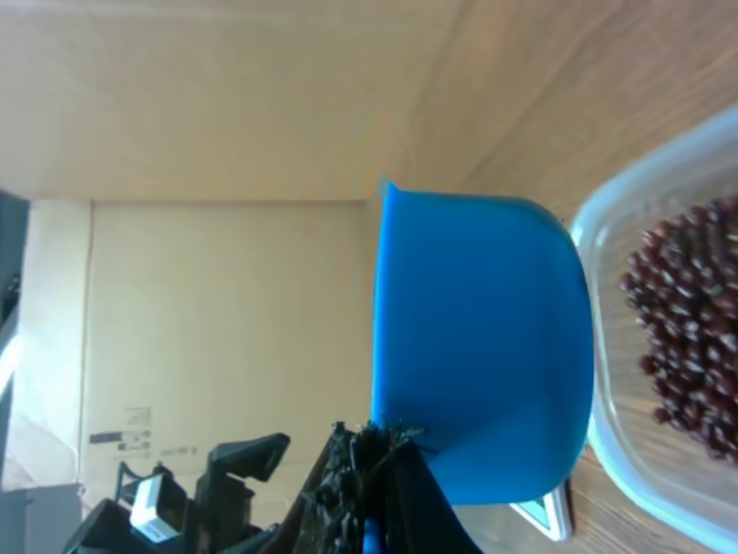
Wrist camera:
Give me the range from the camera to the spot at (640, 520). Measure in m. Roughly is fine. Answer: roughly 0.28 m
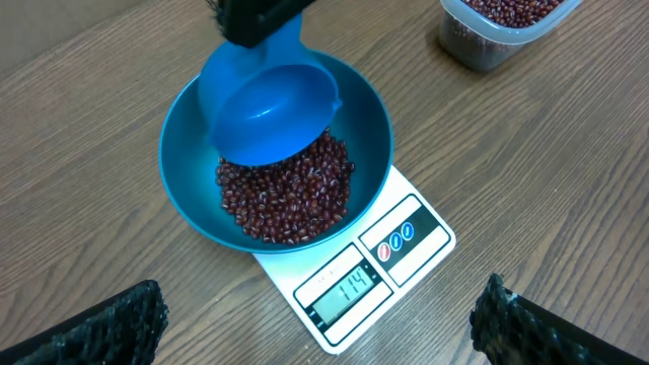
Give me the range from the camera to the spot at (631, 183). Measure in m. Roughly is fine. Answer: roughly 0.34 m
